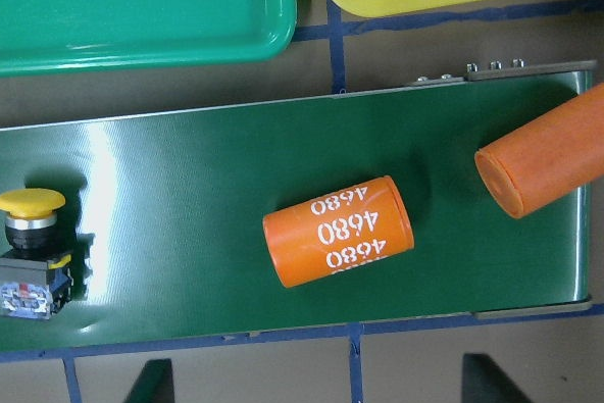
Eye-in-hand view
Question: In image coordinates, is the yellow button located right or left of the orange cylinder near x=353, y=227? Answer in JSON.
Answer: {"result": "left"}

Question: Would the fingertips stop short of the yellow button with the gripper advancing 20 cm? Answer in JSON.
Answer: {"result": false}

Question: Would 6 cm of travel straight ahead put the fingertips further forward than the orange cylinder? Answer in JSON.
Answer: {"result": false}

